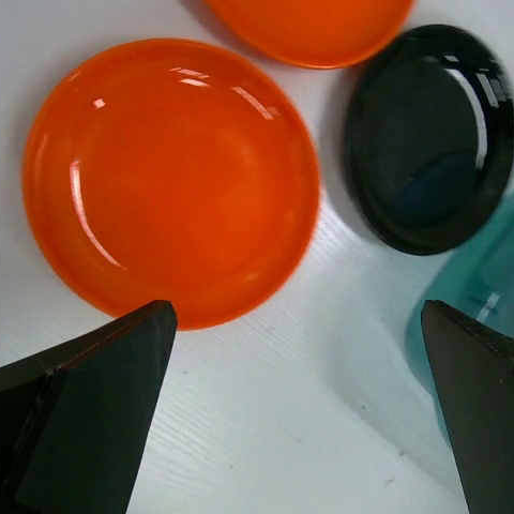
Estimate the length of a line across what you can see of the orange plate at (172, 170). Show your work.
Physical span ≈ 15.1 cm
Edge pixels: (26, 154), (317, 209)
Apparent span = √((317 − 26)² + (209 − 154)²) = 296 px
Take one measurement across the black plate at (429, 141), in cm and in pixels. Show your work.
Physical span ≈ 14.8 cm
Edge pixels: (413, 252), (446, 25)
Apparent span = √((446 − 413)² + (252 − 25)²) = 229 px
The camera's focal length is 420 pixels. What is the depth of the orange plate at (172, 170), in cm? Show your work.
Depth = focal length × physical span / apparent span = 420 × 15.1 / 296 = 21.4 cm
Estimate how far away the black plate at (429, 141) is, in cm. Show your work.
Depth = focal length × physical span / apparent span = 420 × 14.8 / 229 = 27.1 cm
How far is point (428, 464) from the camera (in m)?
0.38
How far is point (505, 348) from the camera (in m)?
0.10
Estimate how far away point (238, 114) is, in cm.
23.2
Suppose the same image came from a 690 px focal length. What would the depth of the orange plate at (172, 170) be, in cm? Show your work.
Depth = focal length × physical span / apparent span = 690 × 15.1 / 296 = 35.2 cm
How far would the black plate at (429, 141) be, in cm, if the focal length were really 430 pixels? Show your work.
Depth = focal length × physical span / apparent span = 430 × 14.8 / 229 = 27.8 cm
